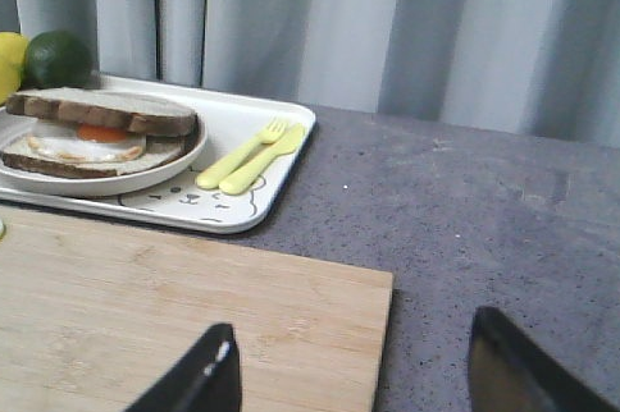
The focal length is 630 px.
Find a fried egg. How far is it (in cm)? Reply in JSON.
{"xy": [76, 143], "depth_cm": 53.9}
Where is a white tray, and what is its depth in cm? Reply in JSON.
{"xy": [176, 204], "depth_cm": 52.2}
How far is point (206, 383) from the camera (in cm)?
8.9
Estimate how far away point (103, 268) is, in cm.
41.7
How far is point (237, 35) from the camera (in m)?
0.76
